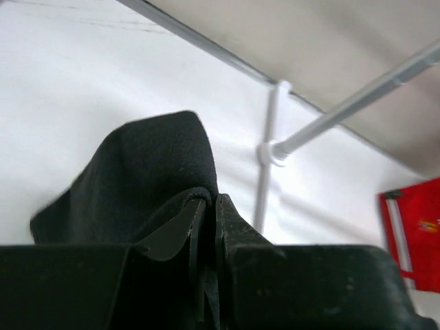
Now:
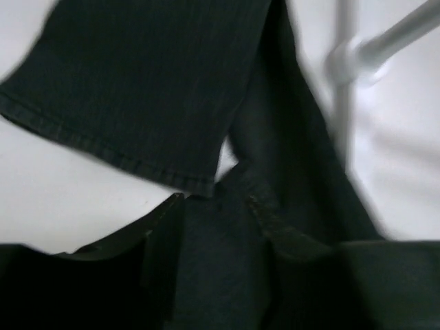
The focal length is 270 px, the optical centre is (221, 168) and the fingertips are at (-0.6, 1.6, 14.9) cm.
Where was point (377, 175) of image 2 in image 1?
[282, 223]
